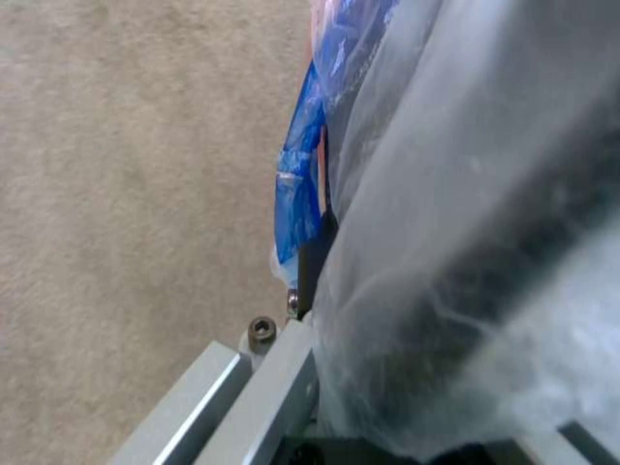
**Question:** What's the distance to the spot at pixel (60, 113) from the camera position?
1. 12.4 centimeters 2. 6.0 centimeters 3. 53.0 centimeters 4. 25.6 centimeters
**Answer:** 4

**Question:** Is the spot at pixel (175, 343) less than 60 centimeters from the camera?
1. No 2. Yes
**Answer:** 2

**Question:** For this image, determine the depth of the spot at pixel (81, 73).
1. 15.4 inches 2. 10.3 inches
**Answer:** 2

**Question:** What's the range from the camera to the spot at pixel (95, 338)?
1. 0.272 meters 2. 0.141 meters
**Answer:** 1

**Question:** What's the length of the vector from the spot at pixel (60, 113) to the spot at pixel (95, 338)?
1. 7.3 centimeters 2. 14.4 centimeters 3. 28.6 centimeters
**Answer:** 2

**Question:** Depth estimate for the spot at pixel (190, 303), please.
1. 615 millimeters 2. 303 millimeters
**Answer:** 2

